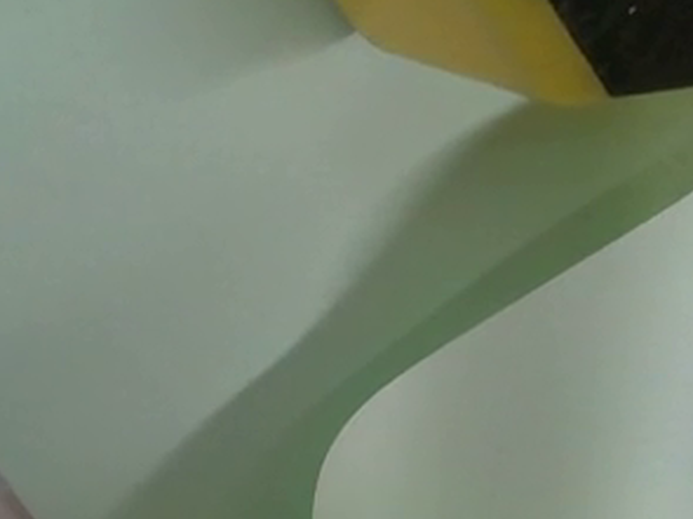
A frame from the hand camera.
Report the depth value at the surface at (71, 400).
approximately 94 millimeters
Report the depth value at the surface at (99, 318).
approximately 95 millimeters
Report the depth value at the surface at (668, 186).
approximately 112 millimeters
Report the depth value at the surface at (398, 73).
approximately 107 millimeters
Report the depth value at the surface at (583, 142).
approximately 111 millimeters
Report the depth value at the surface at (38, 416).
approximately 93 millimeters
